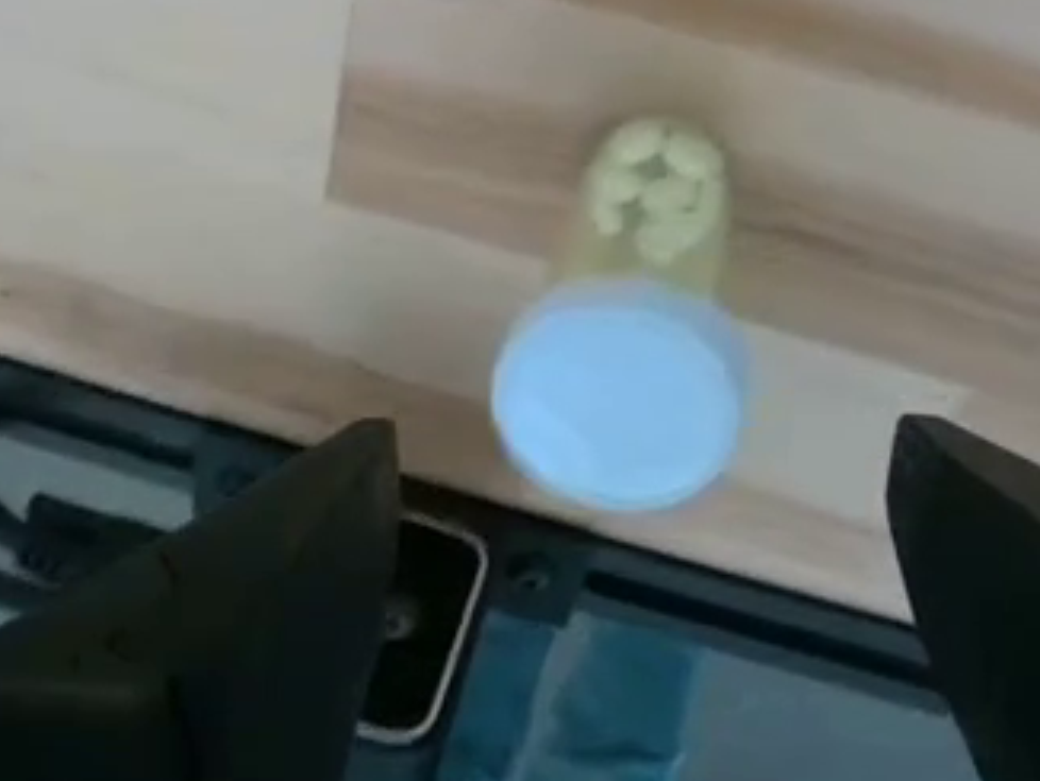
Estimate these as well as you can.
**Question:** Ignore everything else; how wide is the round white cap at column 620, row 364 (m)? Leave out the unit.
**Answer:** 0.026

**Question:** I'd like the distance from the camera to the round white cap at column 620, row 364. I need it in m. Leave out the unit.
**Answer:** 0.102

